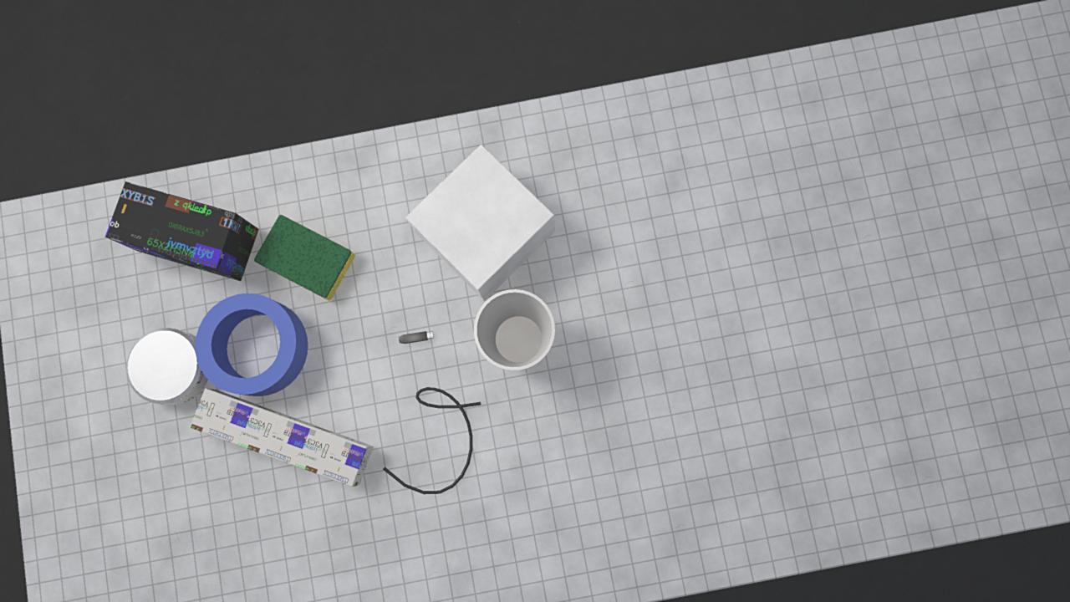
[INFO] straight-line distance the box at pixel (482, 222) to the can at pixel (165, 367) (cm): 38.8
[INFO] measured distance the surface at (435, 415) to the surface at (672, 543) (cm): 29.8
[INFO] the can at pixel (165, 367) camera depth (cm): 101.1
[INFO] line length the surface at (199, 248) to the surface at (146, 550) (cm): 34.3
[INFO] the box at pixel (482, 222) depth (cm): 97.6
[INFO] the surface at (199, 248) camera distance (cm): 98.5
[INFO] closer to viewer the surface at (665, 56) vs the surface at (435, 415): surface at (435, 415)
